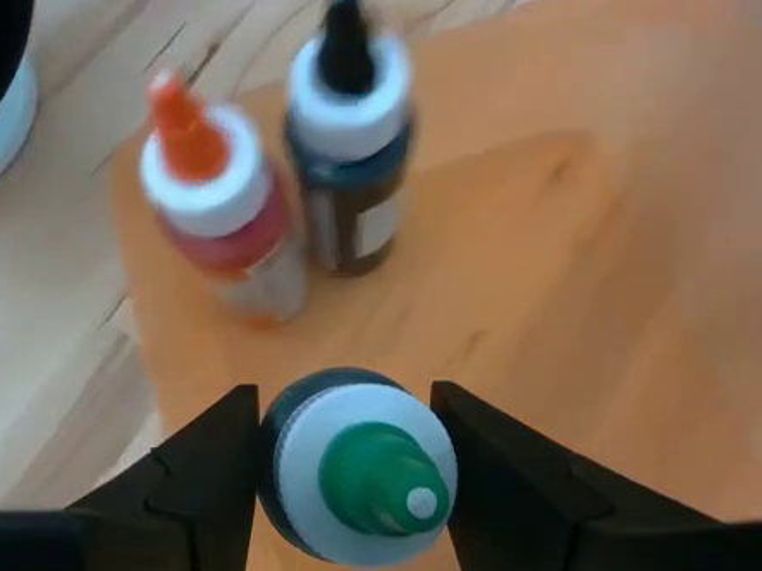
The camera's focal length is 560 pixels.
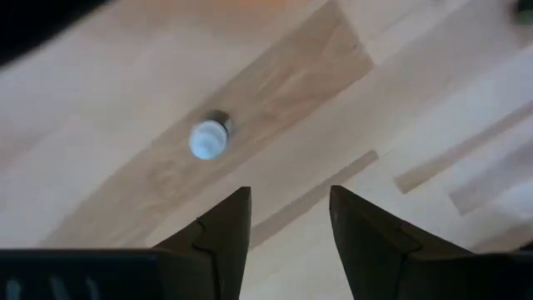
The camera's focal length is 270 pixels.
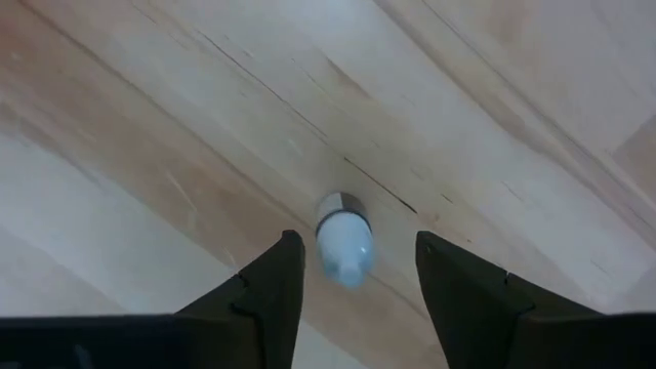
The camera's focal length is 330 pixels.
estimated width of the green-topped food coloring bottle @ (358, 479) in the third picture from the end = 3.1 cm.
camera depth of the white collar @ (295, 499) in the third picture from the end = 8.4 cm.
